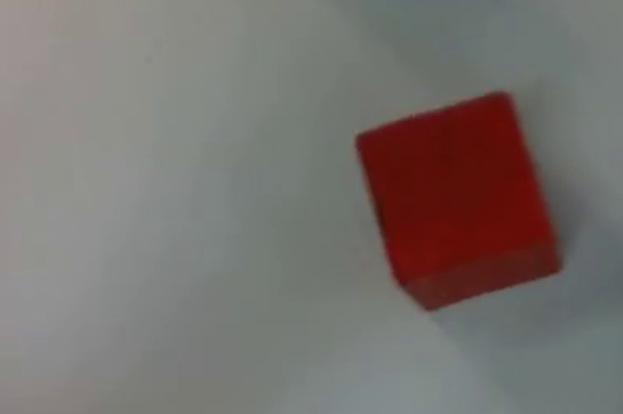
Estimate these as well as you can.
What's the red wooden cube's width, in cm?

4.7 centimetres

